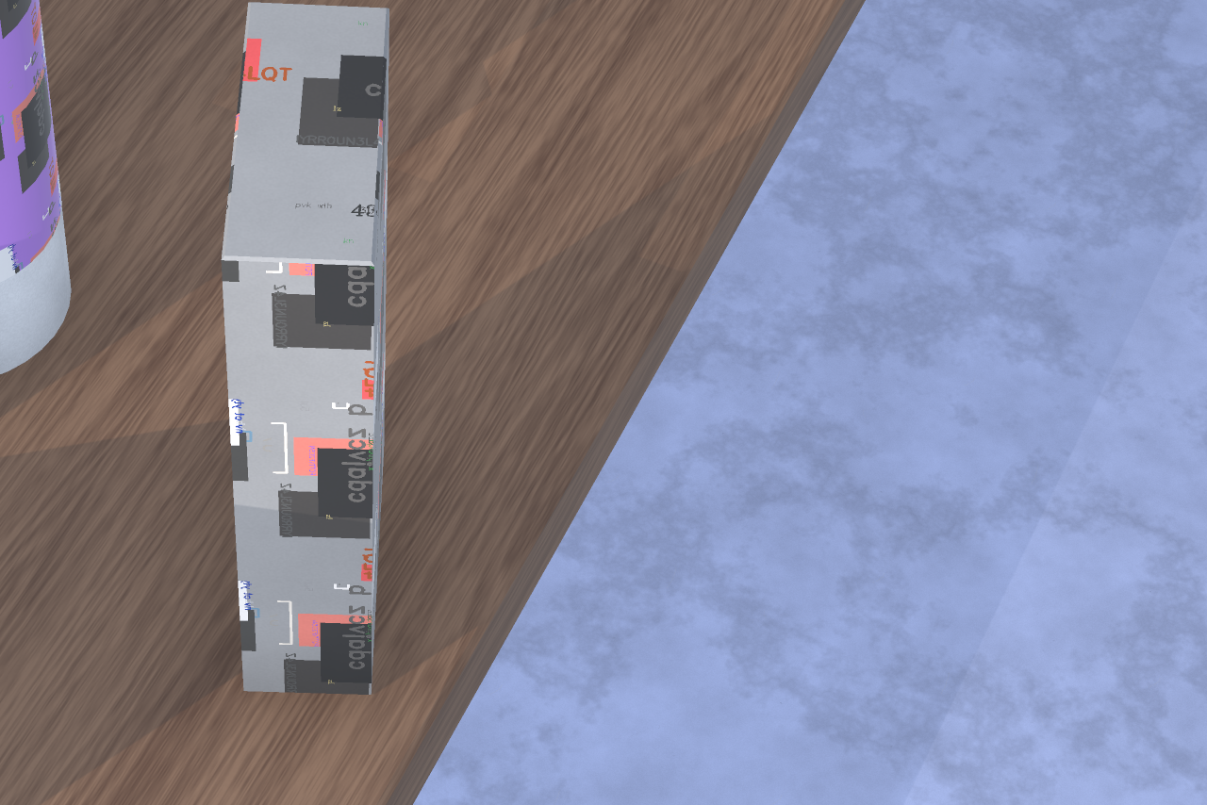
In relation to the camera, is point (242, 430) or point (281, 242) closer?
point (281, 242)

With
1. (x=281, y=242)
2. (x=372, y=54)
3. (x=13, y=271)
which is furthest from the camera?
(x=13, y=271)

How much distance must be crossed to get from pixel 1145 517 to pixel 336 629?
1371mm

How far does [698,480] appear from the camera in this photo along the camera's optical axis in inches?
81.85

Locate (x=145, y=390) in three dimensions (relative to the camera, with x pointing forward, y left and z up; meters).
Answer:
(0.889, 0.142, 0.004)

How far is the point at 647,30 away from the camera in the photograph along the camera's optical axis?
1.010 m

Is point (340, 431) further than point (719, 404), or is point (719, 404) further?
point (719, 404)

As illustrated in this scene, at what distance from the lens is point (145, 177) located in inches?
37.33

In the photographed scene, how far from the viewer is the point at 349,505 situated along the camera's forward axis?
754mm

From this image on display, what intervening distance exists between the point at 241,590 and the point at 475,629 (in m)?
0.085

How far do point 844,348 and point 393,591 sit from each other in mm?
1351

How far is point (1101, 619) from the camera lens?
2.022m

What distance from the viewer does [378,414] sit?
78.6 centimetres

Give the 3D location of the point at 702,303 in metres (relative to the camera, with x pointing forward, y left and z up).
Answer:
(2.191, -0.076, 0.075)

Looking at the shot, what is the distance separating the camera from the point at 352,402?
2.368 ft

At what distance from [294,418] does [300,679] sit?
11.6cm

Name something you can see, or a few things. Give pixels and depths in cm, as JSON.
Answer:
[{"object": "box", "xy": [307, 341], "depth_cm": 70.4}]

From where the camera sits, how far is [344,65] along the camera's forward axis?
72.6 cm
